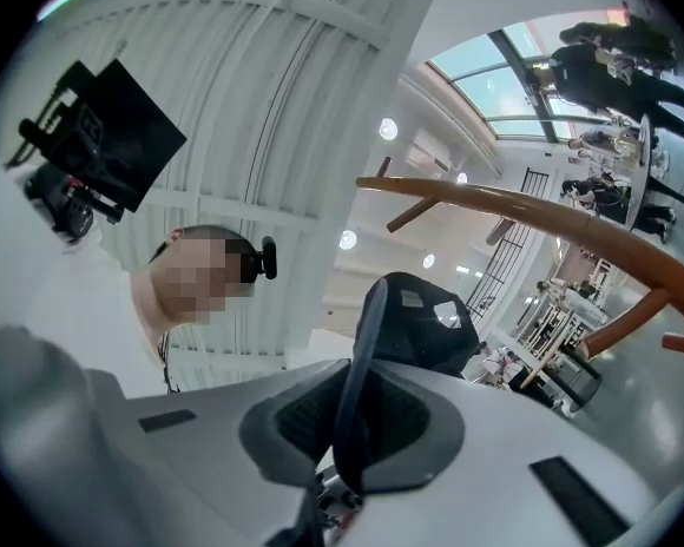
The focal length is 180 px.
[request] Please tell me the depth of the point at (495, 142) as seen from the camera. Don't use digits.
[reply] Twelve feet
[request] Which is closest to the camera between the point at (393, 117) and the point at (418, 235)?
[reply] The point at (393, 117)
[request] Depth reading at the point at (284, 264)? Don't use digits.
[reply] Six feet
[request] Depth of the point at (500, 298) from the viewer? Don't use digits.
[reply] Fifteen feet
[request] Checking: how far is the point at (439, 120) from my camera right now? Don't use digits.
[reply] Twelve feet
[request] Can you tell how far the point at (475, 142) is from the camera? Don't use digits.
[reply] Thirteen feet
